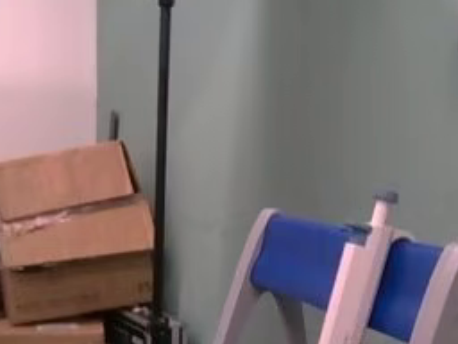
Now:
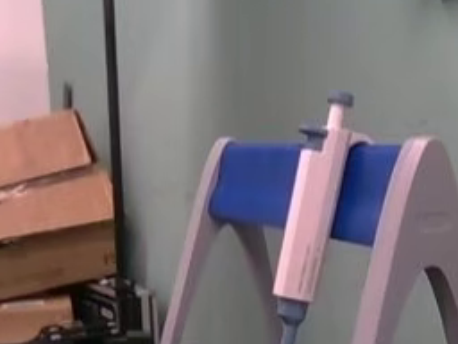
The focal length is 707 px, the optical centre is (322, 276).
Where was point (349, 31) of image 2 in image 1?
[394, 95]
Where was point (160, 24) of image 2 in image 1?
[210, 67]
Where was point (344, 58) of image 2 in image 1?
[388, 120]
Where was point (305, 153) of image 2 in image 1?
[348, 246]
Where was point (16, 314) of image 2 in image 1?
[50, 337]
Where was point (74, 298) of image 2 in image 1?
[106, 323]
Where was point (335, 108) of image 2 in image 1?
[380, 205]
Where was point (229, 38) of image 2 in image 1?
[277, 88]
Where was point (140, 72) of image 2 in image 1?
[187, 110]
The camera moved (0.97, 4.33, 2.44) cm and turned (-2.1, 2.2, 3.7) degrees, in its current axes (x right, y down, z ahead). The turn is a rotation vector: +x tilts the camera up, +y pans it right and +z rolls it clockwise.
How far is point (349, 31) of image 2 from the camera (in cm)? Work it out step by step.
Match in image 1: (394, 95)
Lens distortion: small
Without the rotation = (394, 95) rotated by (2.1, -2.2, -3.7) degrees = (355, 64)
Parallax in y = 64 − 31 = 33 px
Pixels from centre = 64 − 276 = -212 px
Depth = (focal length × move down − pixels from centre × move ahead) ÷ parallax = (707 × 4.33 − (-212) × 2.44) ÷ 33 = (3061.31 − (-517.28)) ÷ 33 = 3578.59 ÷ 33 = 108.4 cm
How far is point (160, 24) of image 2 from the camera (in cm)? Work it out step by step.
Match in image 1: (210, 67)
Lens distortion: small
Without the rotation = (210, 67) rotated by (2.1, -2.2, -3.7) degrees = (166, 46)
Parallax in y = 46 − 24 = 22 px
Pixels from centre = 46 − 276 = -230 px
Depth = (focal length × move down − pixels from centre × move ahead) ÷ parallax = (707 × 4.33 − (-230) × 2.44) ÷ 22 = (3061.31 − (-561.2)) ÷ 22 = 3622.51 ÷ 22 = 164.7 cm
